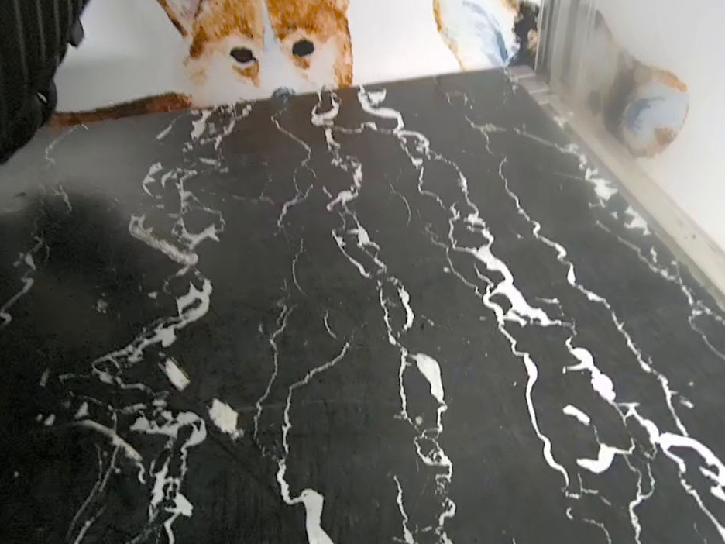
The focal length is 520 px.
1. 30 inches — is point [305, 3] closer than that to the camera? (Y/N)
Y
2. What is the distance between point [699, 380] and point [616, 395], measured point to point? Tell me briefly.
Around 1.5 inches, point to point.
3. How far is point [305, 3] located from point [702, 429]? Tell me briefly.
Estimated: 15.5 inches.
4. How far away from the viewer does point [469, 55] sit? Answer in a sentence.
I'd say 18.4 inches.
